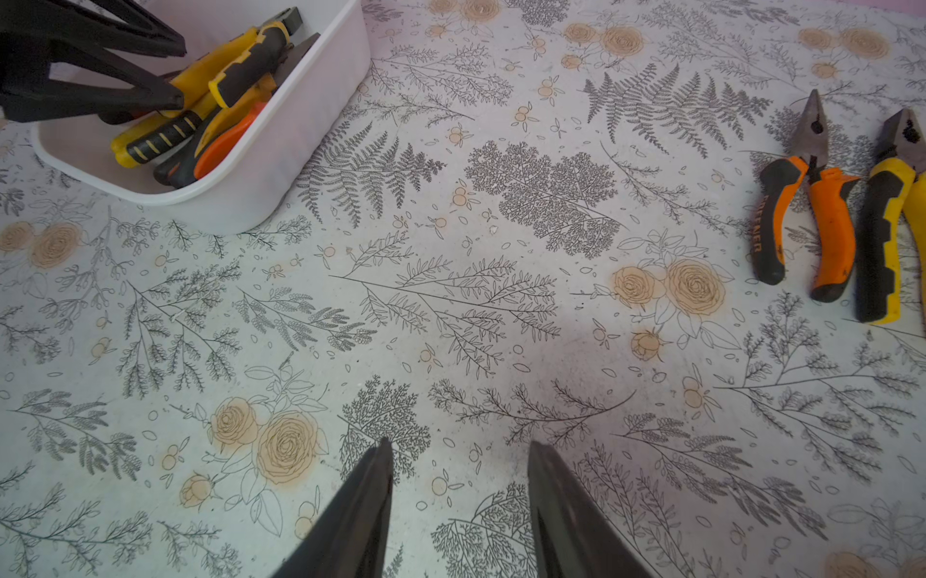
For the jaws to reach the pliers at (x=783, y=175), they need to travel 9.1 inches right, 1.9 inches up and 7.0 inches forward.
Ignoring sideways offset, the white storage box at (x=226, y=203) is ahead of the fingertips along the tool axis by 6.0 inches.
In the left-right direction, the white storage box is displaced from the claw by 6.0 inches left.
In the camera picture, the jaws need to travel toward the white storage box by going up.
